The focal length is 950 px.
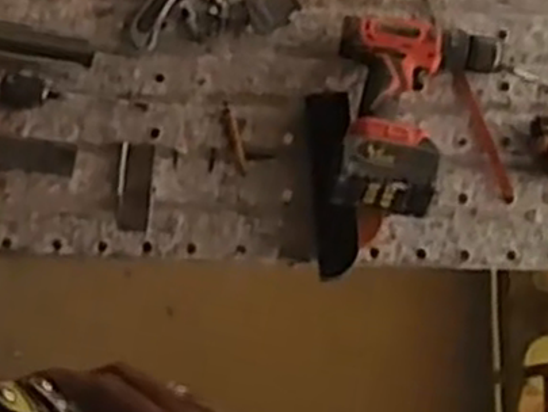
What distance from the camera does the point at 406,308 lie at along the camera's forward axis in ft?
8.094

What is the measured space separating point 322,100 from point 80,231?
320mm

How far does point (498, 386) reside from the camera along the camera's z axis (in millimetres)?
2345

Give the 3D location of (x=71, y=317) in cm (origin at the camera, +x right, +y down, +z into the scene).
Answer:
(-60.3, 33.0, 284.7)

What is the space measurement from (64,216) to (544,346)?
179.1 cm

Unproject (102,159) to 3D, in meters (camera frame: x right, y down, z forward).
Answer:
(-0.202, -0.055, 1.117)

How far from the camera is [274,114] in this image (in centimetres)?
113.1

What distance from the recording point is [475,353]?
92.85 inches

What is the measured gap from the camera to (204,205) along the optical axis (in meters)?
1.105

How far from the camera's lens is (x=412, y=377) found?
97.49 inches

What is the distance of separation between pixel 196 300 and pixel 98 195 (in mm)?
1678

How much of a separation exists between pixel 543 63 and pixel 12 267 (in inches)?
79.20

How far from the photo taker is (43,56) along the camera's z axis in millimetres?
1155

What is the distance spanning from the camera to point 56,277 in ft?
9.292

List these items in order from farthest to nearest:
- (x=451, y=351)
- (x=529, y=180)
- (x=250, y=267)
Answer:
(x=250, y=267) → (x=451, y=351) → (x=529, y=180)

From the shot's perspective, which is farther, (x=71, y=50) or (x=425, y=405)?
(x=425, y=405)

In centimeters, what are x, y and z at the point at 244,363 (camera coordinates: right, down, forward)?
(-8.5, 44.8, 274.0)

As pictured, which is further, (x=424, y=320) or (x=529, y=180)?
(x=424, y=320)

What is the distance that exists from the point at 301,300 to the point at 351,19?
1.609 meters

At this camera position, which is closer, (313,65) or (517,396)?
(313,65)

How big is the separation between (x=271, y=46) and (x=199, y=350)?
1.755 meters

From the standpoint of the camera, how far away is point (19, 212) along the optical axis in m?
1.098

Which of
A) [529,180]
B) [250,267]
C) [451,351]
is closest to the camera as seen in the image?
[529,180]
